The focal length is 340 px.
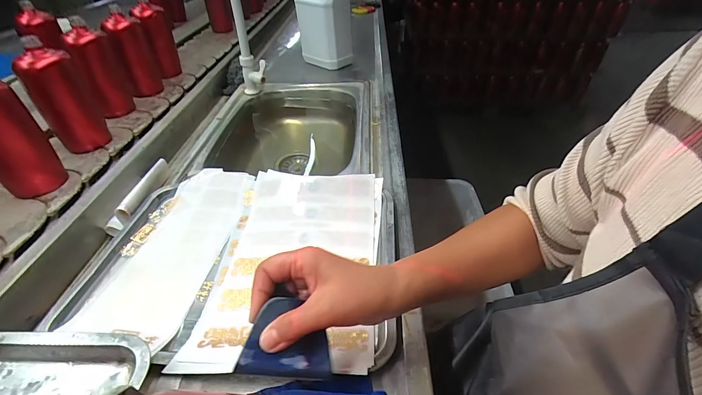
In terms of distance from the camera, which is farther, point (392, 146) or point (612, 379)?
point (392, 146)

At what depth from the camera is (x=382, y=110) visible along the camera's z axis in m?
0.755

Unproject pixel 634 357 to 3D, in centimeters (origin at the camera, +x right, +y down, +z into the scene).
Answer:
(14.2, 8.0, 16.9)

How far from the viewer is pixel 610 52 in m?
2.078

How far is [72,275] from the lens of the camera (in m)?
0.469

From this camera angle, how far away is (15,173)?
20.15 inches

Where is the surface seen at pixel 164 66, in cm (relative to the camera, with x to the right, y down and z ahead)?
(-49.7, -34.9, 90.3)

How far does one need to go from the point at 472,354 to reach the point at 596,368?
0.236 meters

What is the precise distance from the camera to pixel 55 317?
1.238 ft

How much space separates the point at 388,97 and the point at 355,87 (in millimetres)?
127

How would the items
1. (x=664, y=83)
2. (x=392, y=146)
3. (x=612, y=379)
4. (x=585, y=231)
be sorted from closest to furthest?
(x=612, y=379) → (x=664, y=83) → (x=585, y=231) → (x=392, y=146)

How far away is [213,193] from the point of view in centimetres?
54.6

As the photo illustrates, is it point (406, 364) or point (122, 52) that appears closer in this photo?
point (406, 364)

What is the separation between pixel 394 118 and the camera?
72.0 centimetres

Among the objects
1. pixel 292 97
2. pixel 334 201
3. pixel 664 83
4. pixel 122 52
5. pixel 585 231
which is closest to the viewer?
pixel 664 83

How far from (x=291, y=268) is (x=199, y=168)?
42.8 centimetres

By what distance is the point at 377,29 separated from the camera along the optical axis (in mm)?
1336

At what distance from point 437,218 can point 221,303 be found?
0.946 metres

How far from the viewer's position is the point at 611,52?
6.819 ft

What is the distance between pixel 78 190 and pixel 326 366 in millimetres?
516

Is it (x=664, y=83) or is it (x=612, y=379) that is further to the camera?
(x=664, y=83)

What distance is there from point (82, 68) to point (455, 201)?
1101 millimetres

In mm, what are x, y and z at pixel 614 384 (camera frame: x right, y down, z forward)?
(137, 97, 176)
